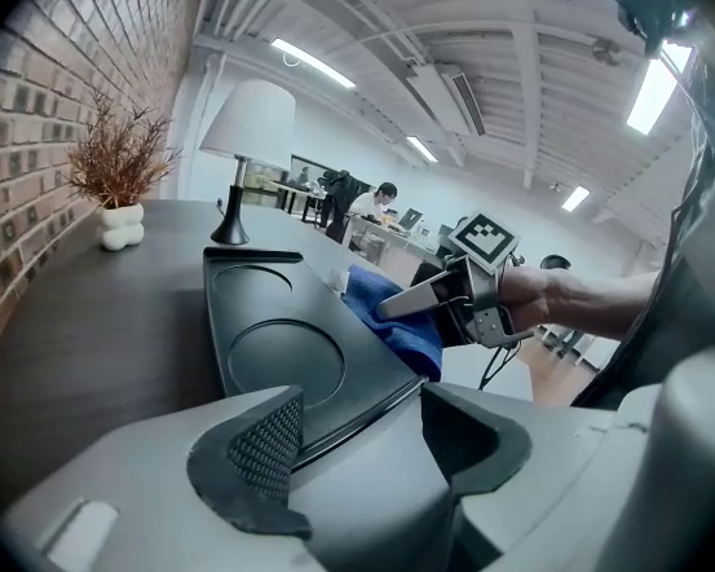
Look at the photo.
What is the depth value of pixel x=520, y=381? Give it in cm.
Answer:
31.4 cm.
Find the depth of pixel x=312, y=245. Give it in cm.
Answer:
61.1 cm.
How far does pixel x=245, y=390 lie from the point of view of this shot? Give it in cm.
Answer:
10.9 cm.
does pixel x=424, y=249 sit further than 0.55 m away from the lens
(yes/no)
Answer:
Yes.
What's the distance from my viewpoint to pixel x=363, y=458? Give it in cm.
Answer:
14.4 cm.
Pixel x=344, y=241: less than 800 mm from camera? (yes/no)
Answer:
No.
